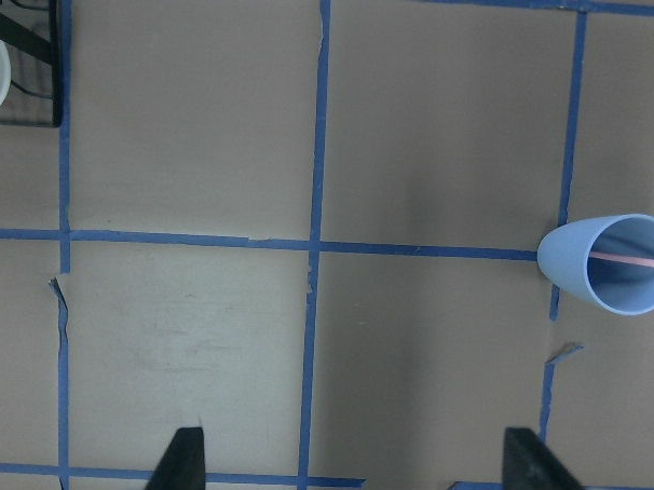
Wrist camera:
In the end effector's frame, the cup located at (600, 266)'s up/down displacement from the approach line is 1.6 cm up.
Compared with the fingertips, the cup located at (600, 266) sits off to the side by 26.2 cm to the right.
Counting only the direction the gripper points, the cup located at (600, 266) is ahead of the jaw tips by 32.4 cm.
